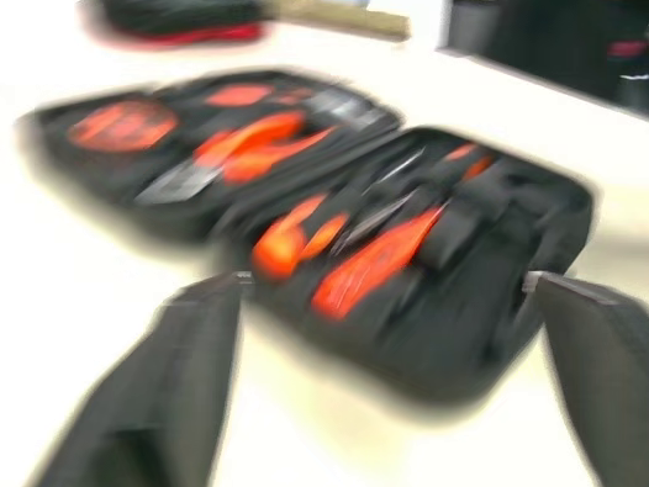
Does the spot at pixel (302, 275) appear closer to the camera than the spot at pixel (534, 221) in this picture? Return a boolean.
true
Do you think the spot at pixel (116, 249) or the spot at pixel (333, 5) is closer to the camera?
the spot at pixel (116, 249)
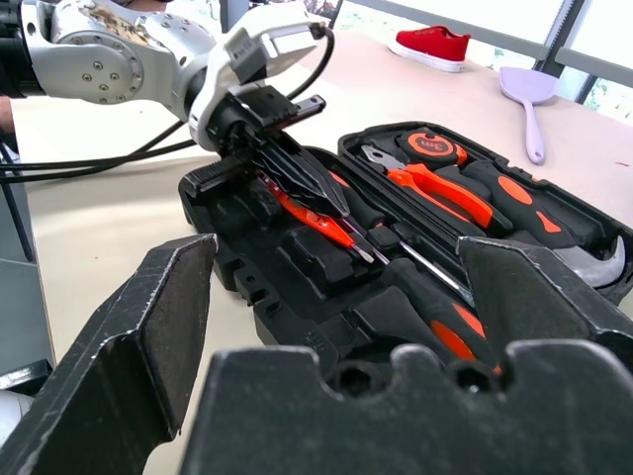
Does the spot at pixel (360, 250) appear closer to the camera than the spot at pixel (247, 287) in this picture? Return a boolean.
false
